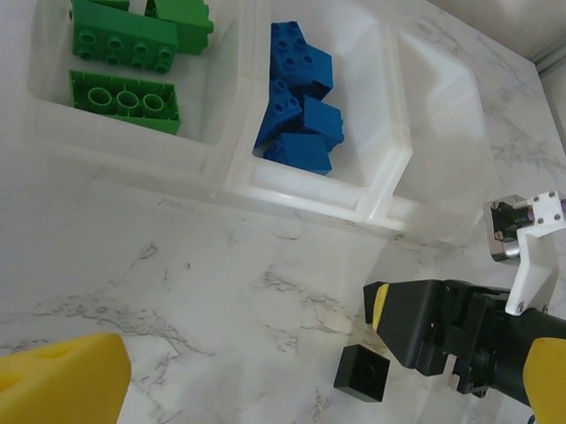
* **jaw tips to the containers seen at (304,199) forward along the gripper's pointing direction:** 20 cm
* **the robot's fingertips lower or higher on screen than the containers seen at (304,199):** lower
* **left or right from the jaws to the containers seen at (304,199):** left
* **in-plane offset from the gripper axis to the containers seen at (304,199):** 2 cm left, then 5 cm down
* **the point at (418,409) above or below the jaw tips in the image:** below
